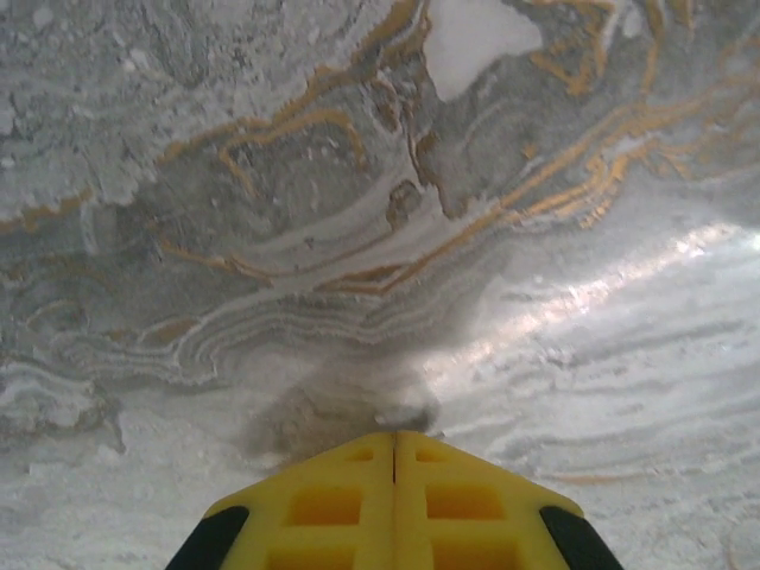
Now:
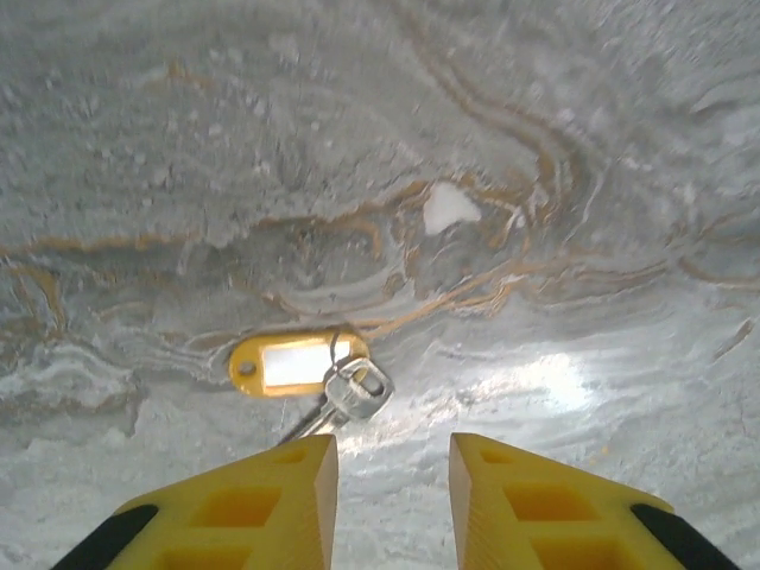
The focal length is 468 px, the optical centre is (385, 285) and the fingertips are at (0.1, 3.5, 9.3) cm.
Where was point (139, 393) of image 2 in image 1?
[111, 406]
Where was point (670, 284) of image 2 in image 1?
out of view
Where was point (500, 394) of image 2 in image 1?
[627, 345]
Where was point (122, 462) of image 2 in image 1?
[128, 479]
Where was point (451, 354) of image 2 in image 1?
[528, 295]
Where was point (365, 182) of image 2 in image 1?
[305, 34]
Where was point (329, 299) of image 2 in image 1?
[306, 247]
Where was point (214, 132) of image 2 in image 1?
[43, 21]
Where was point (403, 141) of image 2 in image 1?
out of view
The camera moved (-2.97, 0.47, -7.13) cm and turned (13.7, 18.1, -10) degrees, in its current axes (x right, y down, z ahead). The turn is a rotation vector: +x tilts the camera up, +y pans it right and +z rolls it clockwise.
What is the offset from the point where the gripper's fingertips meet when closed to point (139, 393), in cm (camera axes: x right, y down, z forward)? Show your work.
Same point in image 1: (111, 406)
Lens distortion: small
With the camera's turn undone = (111, 406) rotated by (-13.7, -18.1, 10) degrees = (-233, 510)
Disparity in x = -233 − 139 = -372 px
Pixels from centre = -233 − 385 = -618 px
Depth = (focal length × move right − pixels from centre × move ahead) ÷ disparity = (468 × (-2.97) − (-618) × (-7.13)) ÷ (-372) = (-1389.96 − 4406.34) ÷ (-372) = -5796.3 ÷ (-372) = 15.6 cm
Right of the camera = (x − centre x) × depth ÷ focal length = (139 − 385) × 15.6 ÷ 468 = -8.2 cm
Down from the camera = (y − centre y) × depth ÷ focal length = (393 − 285) × 15.6 ÷ 468 = 3.6 cm
Offset = (right, down, depth) − fingertips = (-8.2, 3.6, 15.6) − (0.1, 3.5, 9.3) = (-8.3, 0.1, 6.3) cm
Is that point where the fingertips would close? no
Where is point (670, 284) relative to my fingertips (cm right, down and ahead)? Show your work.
Same point in image 1: out of view, so can't triangulate
Estimated depth ≈ 19.5 cm
Right of the camera = (x − centre x) × depth ÷ focal length = (670 − 385) × 19.5 ÷ 468 = 11.9 cm
Down from the camera = (y − centre y) × depth ÷ focal length = (284 − 285) × 19.5 ÷ 468 = 0.0 cm
Offset = (right, down, depth) − fingertips = (11.9, 0.0, 19.5) − (0.1, 3.5, 9.3) = (11.8, -3.5, 10.2) cm
Is that point where the fingertips would close? no
